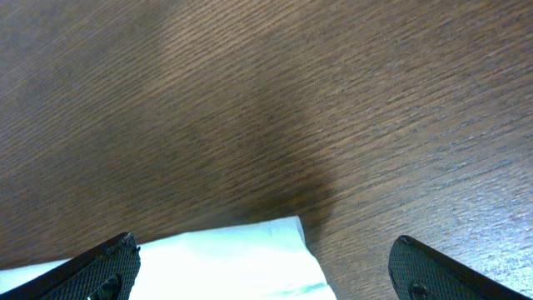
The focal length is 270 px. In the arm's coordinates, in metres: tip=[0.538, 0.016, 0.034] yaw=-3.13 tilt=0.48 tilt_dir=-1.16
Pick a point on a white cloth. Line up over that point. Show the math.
White cloth: at (246, 262)
Where the gripper would land: (280, 220)
Gap right in the picture ≈ -0.017 m
Gap up in the picture ≈ -0.024 m
Picture right, in the arm's axes = (cos(yaw), sin(yaw)) = (cos(-3.13), sin(-3.13)) = (-1.000, -0.012)
Picture up, in the arm's axes = (-sin(yaw), cos(yaw)) = (0.012, -1.000)
Move = gap right · picture right + gap up · picture up = -0.017 · (-1.000, -0.012) + (-0.024) · (0.012, -1.000) = (0.017, 0.024) m
Target = tip + move = (0.538, 0.016) + (0.017, 0.024) = (0.555, 0.040) m
Distance to move = √(0.017² + 0.024²) = 0.029 m
Already lined up (within 0.02 m)? 0.029 ≥ 0.02, so no
